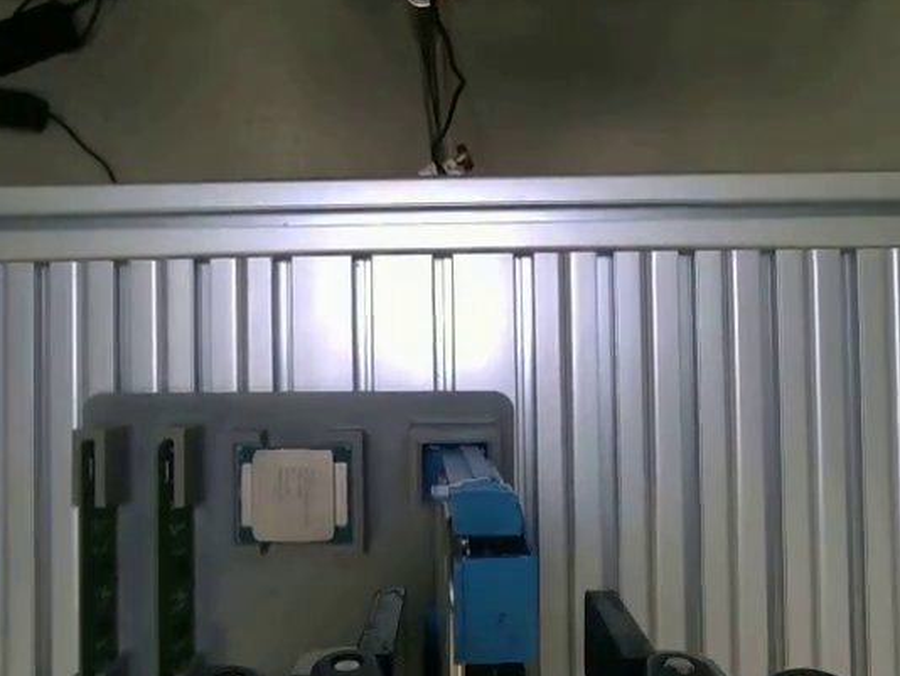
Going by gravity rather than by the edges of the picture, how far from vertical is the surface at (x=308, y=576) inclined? about 89 degrees
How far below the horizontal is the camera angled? about 87 degrees
